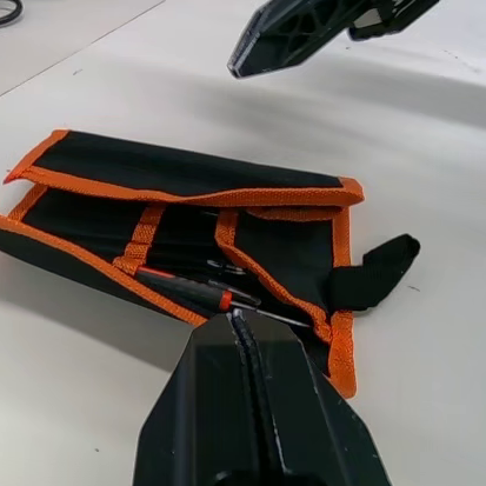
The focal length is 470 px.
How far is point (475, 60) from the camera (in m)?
0.372
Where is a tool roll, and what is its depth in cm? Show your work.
Pixel: (119, 217)
Endpoints: (30, 153), (380, 301)
Size in pixels = sqrt((380 - 30)^2 + (301 - 153)^2) = 380 px
Physical size: about 18.0 cm
Distance from the camera = focal length * physical size / size in pixels = 470 * 18.0 / 380 = 22.3 cm
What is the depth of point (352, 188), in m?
0.220
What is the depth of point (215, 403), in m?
0.064
